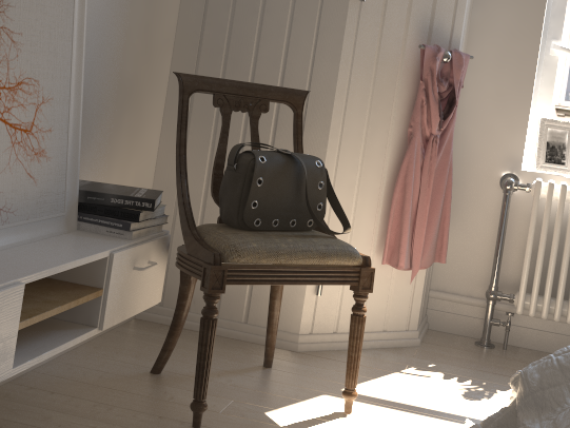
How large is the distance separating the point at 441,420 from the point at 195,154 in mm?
1243

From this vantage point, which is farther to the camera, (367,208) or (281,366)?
(367,208)

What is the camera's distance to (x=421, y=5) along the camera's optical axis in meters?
3.27

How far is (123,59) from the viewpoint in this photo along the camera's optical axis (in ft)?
9.71

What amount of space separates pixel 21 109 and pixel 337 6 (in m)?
1.28

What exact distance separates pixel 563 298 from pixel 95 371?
173 cm

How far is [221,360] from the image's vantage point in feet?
10.2

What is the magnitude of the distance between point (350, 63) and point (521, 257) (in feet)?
3.68

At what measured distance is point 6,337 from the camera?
197cm

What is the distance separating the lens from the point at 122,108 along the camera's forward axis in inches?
119

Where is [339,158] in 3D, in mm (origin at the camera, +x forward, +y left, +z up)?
(3229, -189, 191)

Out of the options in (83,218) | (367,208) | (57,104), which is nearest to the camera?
(57,104)

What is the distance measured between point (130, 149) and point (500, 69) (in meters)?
1.50

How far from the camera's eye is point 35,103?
7.53 feet

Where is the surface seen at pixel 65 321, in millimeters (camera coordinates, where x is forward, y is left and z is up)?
(2412, 535, -256)

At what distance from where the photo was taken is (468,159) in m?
3.71

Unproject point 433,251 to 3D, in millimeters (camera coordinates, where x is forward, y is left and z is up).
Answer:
(3484, -555, -140)

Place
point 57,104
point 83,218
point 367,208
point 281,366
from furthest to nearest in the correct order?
point 367,208 > point 281,366 > point 83,218 > point 57,104

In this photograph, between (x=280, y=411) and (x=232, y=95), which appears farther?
(x=232, y=95)

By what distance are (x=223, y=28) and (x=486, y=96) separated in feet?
3.67

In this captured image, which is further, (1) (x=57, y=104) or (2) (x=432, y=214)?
(2) (x=432, y=214)

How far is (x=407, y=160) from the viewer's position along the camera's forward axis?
329cm

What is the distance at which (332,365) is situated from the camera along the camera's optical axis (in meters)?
3.18
